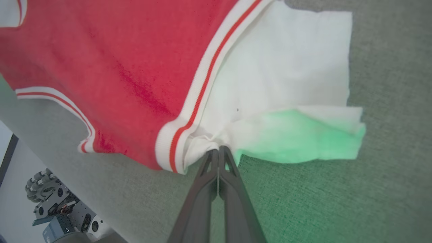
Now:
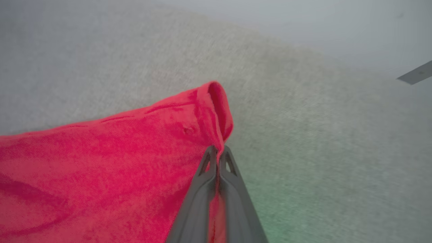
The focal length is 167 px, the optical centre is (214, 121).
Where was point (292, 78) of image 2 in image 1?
out of view
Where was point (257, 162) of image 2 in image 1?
out of view
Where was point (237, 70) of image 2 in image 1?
out of view
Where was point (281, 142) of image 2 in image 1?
out of view
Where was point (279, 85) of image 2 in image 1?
out of view
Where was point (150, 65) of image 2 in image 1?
out of view
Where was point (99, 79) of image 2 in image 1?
out of view
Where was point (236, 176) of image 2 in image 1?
on the gripper
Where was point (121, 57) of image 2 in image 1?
out of view
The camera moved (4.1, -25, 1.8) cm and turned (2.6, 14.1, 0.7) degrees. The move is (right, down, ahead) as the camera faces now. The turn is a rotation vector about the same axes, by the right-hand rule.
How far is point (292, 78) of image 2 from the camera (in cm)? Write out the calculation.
Match in image 1: out of view, so can't triangulate
Depth ≈ 17.0 cm
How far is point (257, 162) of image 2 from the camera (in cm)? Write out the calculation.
Match in image 1: out of view, so can't triangulate
Depth ≈ 14.5 cm
